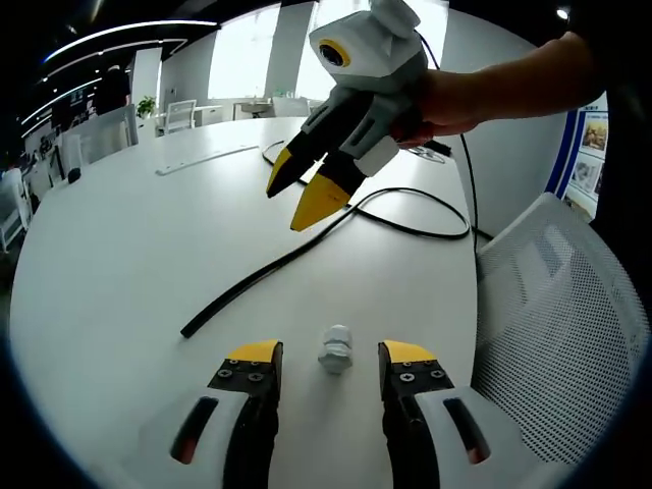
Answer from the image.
1. Checking: how far is the spot at (358, 340) from my camera right now (metres)? Format: JSON
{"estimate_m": 0.156}
2. distance from camera to the spot at (302, 191) (metres)? Format: JSON
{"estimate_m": 0.344}
3. Determine whether the spot at (426, 80) is positioned at a distance of less than 0.07 m from the camera. Format: JSON
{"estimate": false}
4. Which is more close to camera, the spot at (303, 71) or the spot at (197, 162)? Format: JSON
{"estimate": "spot at (197, 162)"}
5. Work out whether the spot at (189, 132) or the spot at (206, 149) is the more distant one. Format: JSON
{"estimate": "spot at (189, 132)"}
6. Q: distance between the spot at (206, 149) and the spot at (303, 71) (metres)? Format: JSON
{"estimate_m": 2.775}
